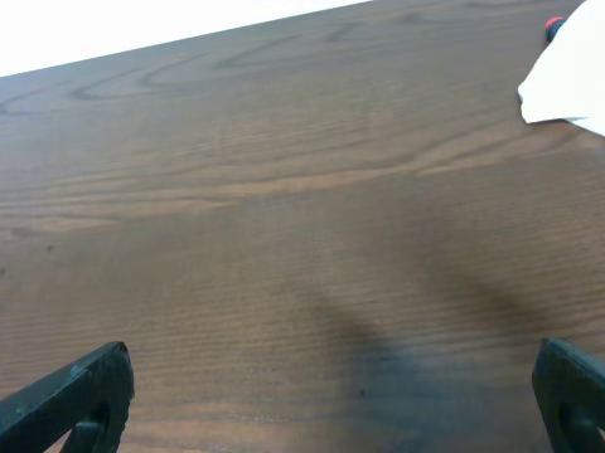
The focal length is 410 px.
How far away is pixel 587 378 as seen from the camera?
7.3cm

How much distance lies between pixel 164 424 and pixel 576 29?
454 millimetres

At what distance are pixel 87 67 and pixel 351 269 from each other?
0.514 meters

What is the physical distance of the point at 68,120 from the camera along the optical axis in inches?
19.02

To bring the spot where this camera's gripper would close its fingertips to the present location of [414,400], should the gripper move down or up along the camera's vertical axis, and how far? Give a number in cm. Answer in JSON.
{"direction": "down", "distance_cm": 5.3}

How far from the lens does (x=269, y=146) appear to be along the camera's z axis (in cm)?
36.6

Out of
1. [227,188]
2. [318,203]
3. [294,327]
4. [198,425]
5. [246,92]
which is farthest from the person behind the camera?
[246,92]

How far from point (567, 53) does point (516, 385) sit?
314 mm

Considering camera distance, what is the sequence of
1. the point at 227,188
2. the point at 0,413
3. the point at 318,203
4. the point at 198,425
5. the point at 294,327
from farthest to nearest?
the point at 227,188 → the point at 318,203 → the point at 294,327 → the point at 198,425 → the point at 0,413

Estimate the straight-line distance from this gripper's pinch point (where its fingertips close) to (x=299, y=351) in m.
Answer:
0.142

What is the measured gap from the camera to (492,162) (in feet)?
0.964

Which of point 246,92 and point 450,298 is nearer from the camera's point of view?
point 450,298

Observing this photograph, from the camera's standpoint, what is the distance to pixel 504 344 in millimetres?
208

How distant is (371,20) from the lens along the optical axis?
49.1cm

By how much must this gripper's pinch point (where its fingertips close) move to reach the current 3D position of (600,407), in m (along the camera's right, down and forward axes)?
(0.048, -0.002, -0.025)

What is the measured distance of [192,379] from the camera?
23.6cm

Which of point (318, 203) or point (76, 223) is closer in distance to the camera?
point (318, 203)

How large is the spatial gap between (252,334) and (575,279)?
0.189 meters

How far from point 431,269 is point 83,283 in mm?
245

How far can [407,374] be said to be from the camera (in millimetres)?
210

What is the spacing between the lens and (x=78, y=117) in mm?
480

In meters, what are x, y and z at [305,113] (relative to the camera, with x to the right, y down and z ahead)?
(0.004, -0.107, 0.387)

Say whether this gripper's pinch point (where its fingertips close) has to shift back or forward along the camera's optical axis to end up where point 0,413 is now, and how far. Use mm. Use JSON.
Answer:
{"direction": "back", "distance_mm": 29}

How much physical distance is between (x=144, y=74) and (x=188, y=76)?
6.9 centimetres

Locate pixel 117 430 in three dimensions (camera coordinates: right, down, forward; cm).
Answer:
(-4.1, 4.6, 9.3)

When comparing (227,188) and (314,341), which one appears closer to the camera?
(314,341)

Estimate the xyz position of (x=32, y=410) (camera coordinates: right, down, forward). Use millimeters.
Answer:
(-43, 30, 68)
